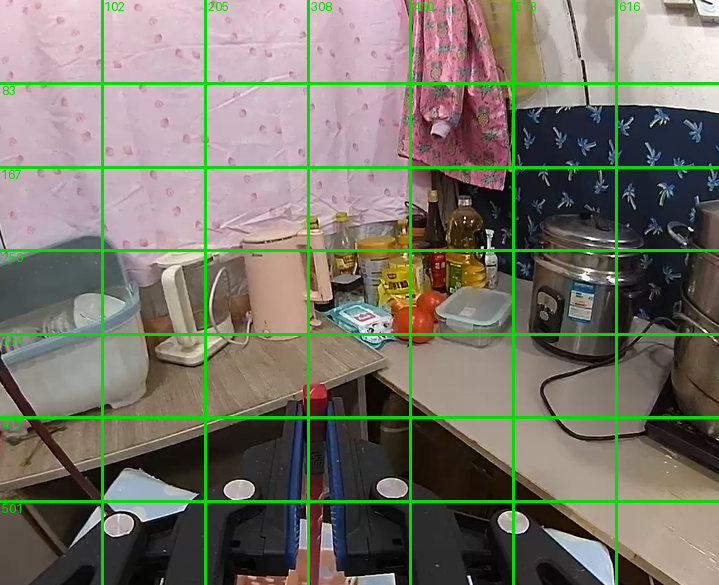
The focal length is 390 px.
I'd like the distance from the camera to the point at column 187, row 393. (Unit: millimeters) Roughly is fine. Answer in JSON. {"value_mm": 664}
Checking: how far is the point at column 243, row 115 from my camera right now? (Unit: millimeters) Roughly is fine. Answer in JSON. {"value_mm": 842}
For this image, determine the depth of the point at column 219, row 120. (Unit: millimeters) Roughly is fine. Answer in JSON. {"value_mm": 813}
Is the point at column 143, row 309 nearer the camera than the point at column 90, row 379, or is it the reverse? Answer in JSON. {"value": "point at column 90, row 379"}
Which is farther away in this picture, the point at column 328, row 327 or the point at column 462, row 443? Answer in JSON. {"value": "point at column 328, row 327"}
